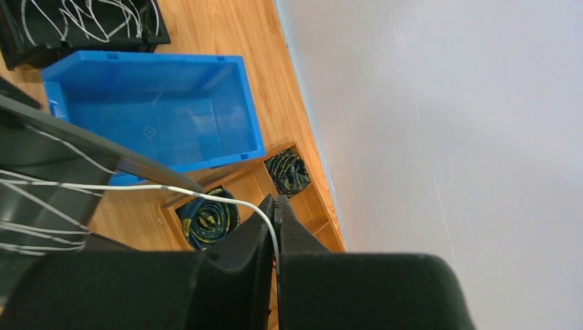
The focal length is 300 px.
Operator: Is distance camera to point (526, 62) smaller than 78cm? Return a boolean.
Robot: true
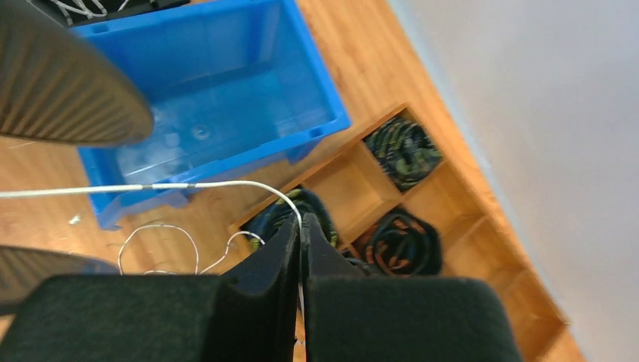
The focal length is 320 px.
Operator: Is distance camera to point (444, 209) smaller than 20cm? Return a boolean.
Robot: false
